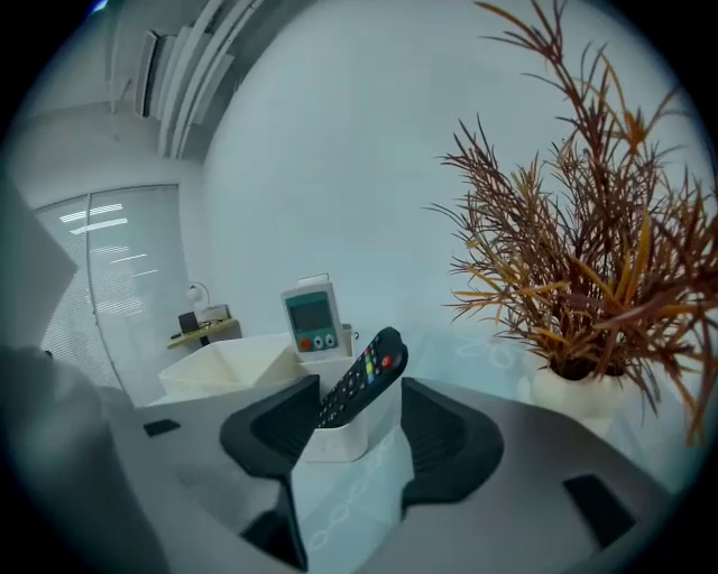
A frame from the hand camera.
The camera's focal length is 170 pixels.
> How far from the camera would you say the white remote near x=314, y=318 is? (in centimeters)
17.4 cm
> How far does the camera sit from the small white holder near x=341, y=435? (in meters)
0.114 m
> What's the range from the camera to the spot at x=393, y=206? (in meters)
0.349 m
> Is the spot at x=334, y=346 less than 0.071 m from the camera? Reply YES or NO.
NO
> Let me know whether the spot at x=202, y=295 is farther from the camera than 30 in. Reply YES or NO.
YES
